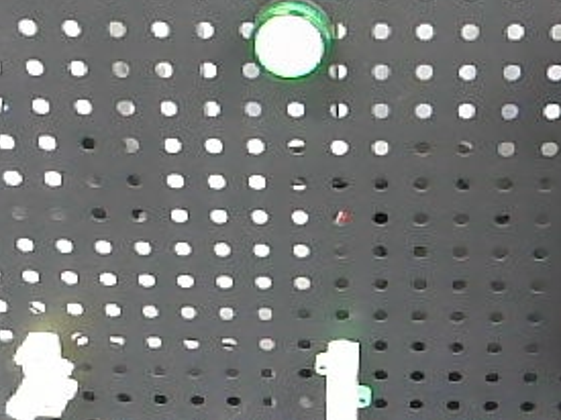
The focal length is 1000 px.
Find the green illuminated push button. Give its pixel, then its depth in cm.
(292, 39), 34.6 cm
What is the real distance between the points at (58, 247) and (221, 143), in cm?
8.5
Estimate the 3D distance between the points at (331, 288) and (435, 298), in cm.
4.2
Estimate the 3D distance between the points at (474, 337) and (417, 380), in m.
0.033
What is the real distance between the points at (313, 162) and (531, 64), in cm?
9.0
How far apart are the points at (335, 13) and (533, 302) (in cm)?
14.6
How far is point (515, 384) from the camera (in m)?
0.427
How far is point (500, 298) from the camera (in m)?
0.406
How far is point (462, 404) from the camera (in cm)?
43.3
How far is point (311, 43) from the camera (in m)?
0.347
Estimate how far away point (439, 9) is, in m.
0.353
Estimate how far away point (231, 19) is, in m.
0.357
